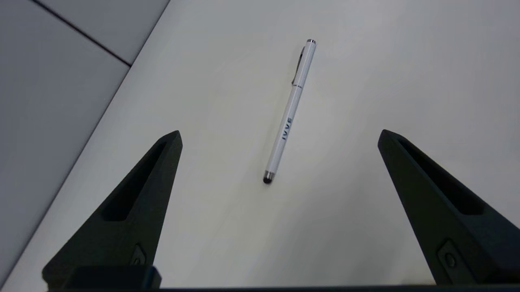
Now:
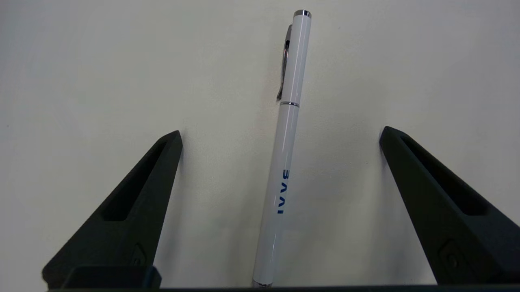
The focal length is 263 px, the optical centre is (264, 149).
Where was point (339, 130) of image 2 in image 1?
[322, 103]
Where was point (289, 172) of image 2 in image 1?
[292, 121]
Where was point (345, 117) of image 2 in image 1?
[326, 97]
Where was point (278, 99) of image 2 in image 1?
[291, 86]
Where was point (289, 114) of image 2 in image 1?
[296, 92]
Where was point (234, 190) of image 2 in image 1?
[262, 127]
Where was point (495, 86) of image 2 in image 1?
[413, 90]
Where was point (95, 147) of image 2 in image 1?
[197, 97]
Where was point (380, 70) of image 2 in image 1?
[349, 74]
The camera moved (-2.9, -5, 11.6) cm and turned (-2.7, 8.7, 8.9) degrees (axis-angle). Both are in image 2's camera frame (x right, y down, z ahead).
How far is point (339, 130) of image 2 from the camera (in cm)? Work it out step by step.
In image 1: (322, 103)
Lens distortion: small
Without the rotation = (322, 103) rotated by (2.7, -8.7, -8.9) degrees = (273, 86)
Parallax in x = 273 - 339 = -66 px
Pixels from centre = 273 - 264 = 9 px
Depth = (focal length * move right - pixels from centre * move ahead) / parallax = (263 * (-2.9) - 9 * 11.6) / (-66) = (-762.7 - 104.4) / (-66) = -867.1 / (-66) = 13.1 cm
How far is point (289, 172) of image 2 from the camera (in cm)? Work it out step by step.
In image 1: (292, 121)
Lens distortion: small
Without the rotation = (292, 121) rotated by (2.7, -8.7, -8.9) degrees = (247, 108)
Parallax in y = 108 - 172 = -64 px
Pixels from centre = 108 - 149 = -41 px
Depth = (focal length * move down - pixels from centre * move ahead) / parallax = (263 * (-5) - (-41) * 11.6) / (-64) = (-1315 - (-475.6)) / (-64) = -839.4 / (-64) = 13.1 cm
